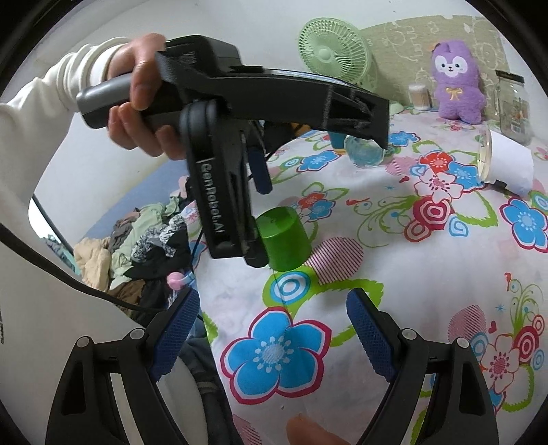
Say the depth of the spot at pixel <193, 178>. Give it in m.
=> 0.095 meters
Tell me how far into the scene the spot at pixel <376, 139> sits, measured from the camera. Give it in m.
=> 0.091 meters
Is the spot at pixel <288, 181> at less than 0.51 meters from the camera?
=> yes
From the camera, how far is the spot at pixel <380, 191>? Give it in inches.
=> 9.3 inches
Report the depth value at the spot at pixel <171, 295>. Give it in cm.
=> 81.1 centimeters
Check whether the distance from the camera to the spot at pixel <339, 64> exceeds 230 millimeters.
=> yes
